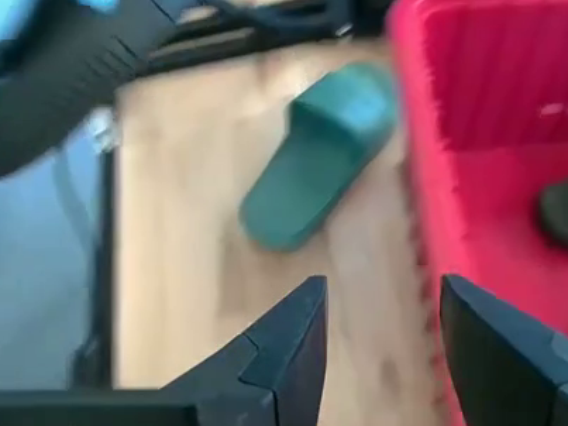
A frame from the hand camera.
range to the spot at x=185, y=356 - 45.2 cm
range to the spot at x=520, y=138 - 47.4 cm
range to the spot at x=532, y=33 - 34.4 cm
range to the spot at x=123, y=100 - 63.1 cm
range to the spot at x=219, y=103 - 60.1 cm
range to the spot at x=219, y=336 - 45.5 cm
